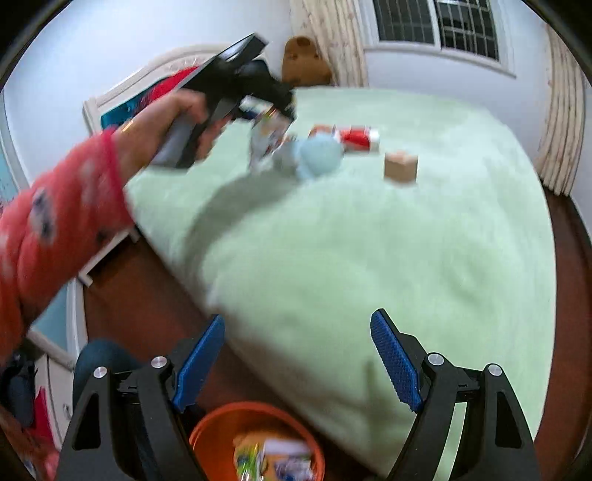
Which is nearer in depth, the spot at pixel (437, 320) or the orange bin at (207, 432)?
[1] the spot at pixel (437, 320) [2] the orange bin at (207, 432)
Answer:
1
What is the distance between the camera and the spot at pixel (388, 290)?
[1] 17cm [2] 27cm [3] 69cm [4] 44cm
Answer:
1
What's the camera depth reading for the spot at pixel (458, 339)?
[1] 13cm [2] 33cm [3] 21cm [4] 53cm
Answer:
1
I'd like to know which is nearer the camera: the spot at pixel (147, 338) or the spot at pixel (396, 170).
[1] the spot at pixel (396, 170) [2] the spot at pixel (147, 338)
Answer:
1
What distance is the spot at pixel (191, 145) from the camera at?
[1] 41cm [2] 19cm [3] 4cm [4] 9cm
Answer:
2
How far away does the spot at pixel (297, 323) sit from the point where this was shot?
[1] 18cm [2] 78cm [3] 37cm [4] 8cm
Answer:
1
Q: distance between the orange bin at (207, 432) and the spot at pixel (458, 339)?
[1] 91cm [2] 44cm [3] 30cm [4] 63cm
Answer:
2
